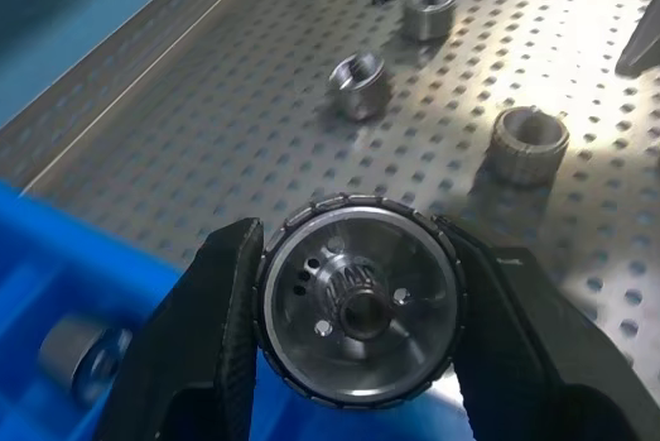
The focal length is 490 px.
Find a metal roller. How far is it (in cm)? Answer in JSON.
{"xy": [362, 293], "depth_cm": 8.8}
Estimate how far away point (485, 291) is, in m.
0.079
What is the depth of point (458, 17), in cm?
34.6
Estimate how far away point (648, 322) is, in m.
0.194
